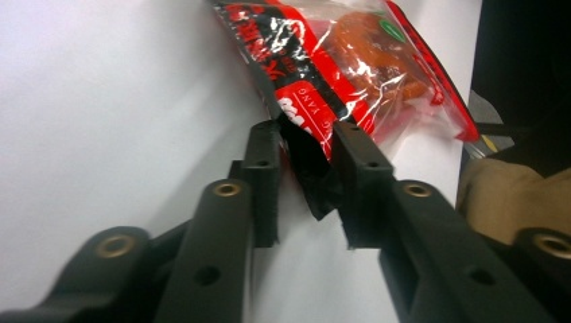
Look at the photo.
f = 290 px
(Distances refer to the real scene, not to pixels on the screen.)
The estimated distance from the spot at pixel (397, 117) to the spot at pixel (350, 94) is 4.3 cm.
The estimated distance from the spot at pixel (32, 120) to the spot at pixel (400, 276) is 11.4 cm.
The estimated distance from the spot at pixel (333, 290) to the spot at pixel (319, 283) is 0.6 cm.
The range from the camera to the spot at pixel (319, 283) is 10.6 cm.
